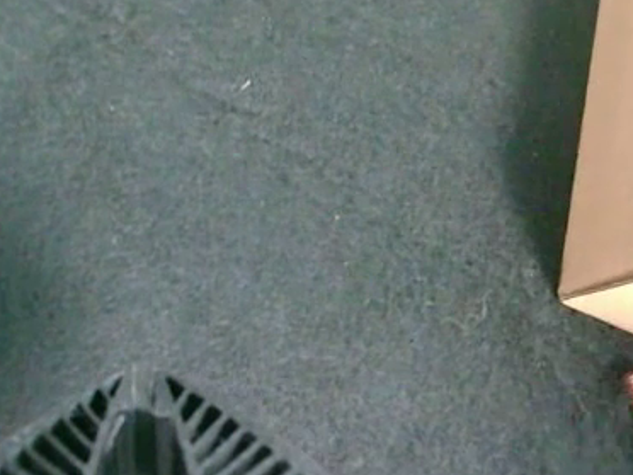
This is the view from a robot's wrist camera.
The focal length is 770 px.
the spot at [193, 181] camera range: 172 mm
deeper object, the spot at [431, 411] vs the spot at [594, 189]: the spot at [594, 189]
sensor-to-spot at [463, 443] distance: 179 mm
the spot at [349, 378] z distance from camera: 173 mm
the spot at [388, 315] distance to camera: 181 mm
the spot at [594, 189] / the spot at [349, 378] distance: 87 mm
